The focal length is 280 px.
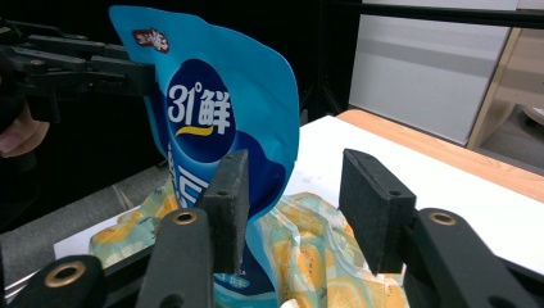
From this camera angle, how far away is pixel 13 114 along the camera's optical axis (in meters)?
0.203

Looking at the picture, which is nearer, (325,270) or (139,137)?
(325,270)

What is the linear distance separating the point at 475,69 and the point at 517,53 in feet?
0.460

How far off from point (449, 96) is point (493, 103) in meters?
0.173

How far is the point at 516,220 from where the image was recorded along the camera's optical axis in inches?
12.95

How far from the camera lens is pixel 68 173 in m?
1.145

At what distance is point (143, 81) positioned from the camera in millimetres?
206

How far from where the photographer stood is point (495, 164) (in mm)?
437

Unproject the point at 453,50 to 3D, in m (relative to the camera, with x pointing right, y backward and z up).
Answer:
(0.806, -1.223, 0.456)

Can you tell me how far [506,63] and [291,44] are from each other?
0.917 meters

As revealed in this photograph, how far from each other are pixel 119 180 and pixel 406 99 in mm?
1499

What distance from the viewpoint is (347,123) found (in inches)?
21.43

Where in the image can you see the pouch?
(220,104)

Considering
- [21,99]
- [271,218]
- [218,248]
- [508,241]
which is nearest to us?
[218,248]

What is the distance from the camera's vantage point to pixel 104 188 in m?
1.266

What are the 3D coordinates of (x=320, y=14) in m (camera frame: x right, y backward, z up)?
(0.229, -1.303, 0.653)

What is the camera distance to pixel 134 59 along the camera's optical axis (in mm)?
211

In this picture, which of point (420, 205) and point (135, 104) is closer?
point (420, 205)
